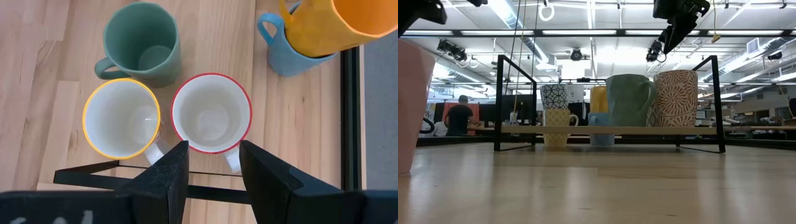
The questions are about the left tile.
Figure out whether the orange mug near [367, 16] lies left or right of the hand. Answer: Right.
Compute the x-y correction (gripper frame, no approach) needed to point the gripper at the green mug near [140, 40]. Answer: Left by 9.7 cm, up by 5.0 cm.
The yellow-rimmed white mug near [121, 118] within 40 cm of the fingers' ends? Answer: Yes.
